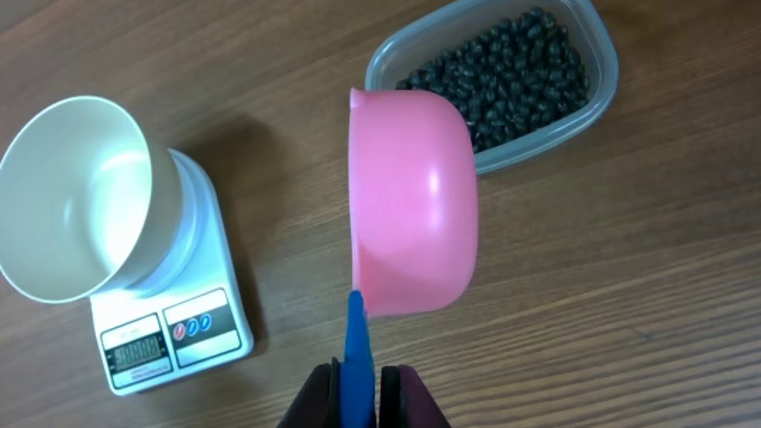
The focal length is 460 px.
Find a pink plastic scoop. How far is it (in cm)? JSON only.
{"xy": [415, 197], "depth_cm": 11.3}
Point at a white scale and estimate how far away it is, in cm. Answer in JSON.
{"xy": [169, 321], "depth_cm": 40.9}
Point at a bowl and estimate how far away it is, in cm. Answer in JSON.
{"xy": [454, 23], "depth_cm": 33.0}
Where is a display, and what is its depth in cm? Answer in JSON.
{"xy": [138, 352], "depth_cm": 41.6}
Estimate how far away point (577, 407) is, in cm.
32.6
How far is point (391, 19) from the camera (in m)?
0.417
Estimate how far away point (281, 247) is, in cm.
41.2
